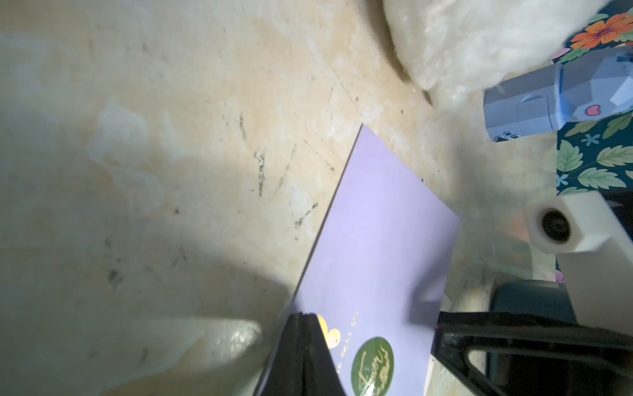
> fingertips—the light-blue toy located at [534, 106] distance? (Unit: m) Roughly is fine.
0.29
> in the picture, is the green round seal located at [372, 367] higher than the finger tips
no
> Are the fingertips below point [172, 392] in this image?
no
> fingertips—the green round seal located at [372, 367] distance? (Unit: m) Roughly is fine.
0.06
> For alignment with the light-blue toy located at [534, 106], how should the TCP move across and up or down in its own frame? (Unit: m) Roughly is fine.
right by 0.22, up by 0.07
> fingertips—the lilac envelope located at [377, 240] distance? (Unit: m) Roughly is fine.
0.06
